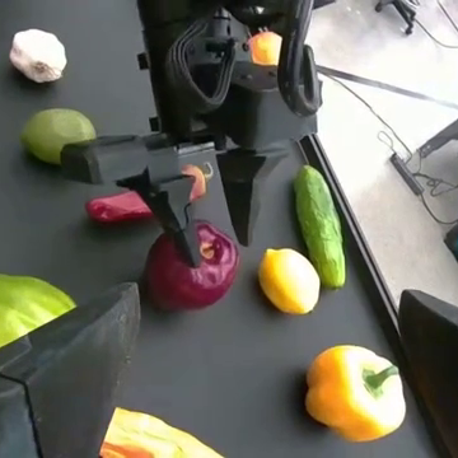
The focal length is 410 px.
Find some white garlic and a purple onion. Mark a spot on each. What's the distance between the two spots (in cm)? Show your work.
White garlic: pixel (38, 51), depth ≈ 37.9 cm
Purple onion: pixel (186, 288), depth ≈ 30.9 cm
Difference across the image ≈ 25.6 cm
Depth difference = 37.9 - 30.9 = 7.0 cm
Total distance = √(difference across the image² + depth difference²) = √(25.6² + 7.0²) = 26.5 cm
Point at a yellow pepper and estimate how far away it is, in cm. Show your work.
Pixel: (355, 401)
Edge pixels: (308, 393), (402, 393)
Size in pixels = 402 - 308 = 94 px
True size ≈ 8.0 cm
Distance from the camera = focal length · true size / size in pixels = 410 · 8.0 / 94 = 34.9 cm
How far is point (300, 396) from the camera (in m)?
0.39
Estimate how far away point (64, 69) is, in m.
0.43
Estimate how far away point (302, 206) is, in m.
0.49
